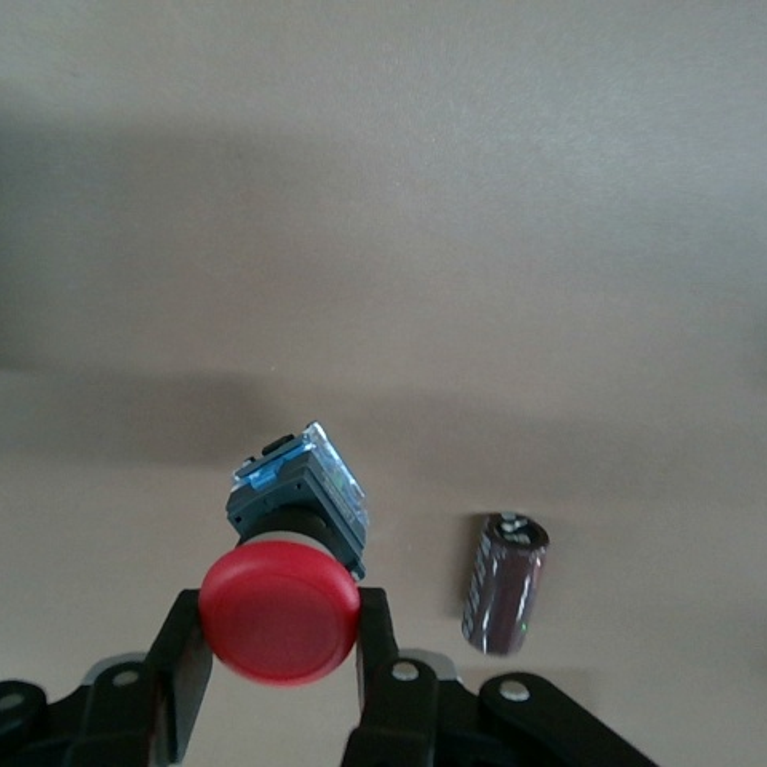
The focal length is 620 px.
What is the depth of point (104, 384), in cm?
26.0
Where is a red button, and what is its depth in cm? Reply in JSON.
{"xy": [278, 603], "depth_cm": 14.2}
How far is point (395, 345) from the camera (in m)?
0.256
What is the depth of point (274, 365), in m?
0.258
